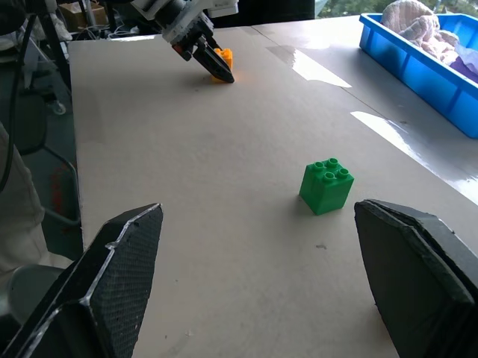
Prompt: How wide does the hand have to open to take the green cube at x=327, y=182? Reply in plain English.
Response: The width across the green cube at x=327, y=182 works out to 2 inches.

Prompt: The green cube at x=327, y=182 is how far from the camera? Reply in plain English.
Response: The image puts the green cube at x=327, y=182 at a depth of 10 inches.

